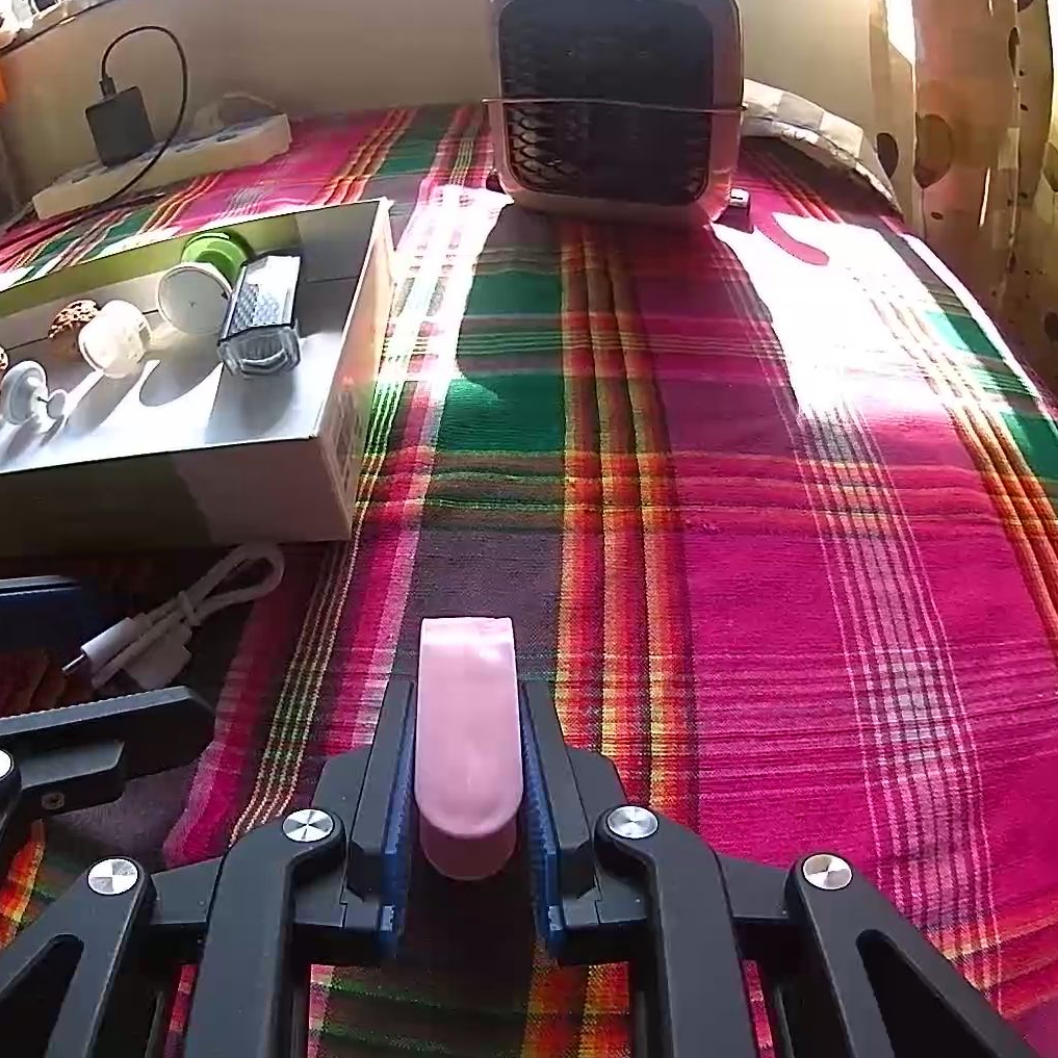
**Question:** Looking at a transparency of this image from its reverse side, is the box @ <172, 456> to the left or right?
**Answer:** right

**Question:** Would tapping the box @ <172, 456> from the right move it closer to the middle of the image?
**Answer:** no

